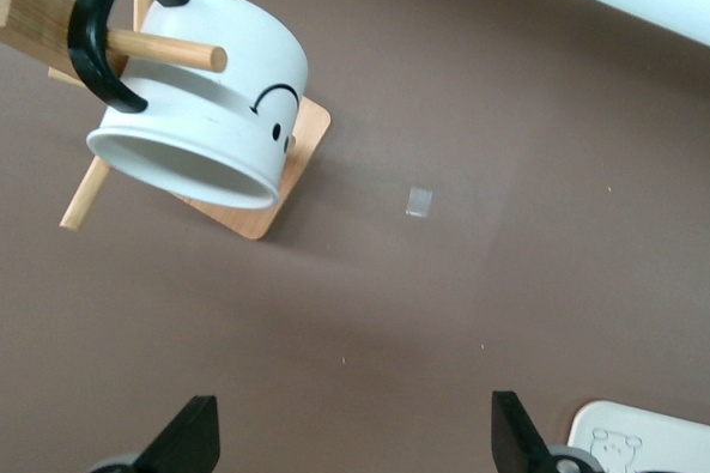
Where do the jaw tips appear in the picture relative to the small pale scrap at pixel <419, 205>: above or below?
below

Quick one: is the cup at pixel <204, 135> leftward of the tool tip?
yep

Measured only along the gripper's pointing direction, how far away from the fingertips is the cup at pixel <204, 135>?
around 4.9 centimeters

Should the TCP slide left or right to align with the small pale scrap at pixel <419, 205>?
right

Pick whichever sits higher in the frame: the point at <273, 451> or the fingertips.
the fingertips

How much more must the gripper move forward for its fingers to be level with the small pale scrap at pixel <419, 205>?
around 34.8 centimeters

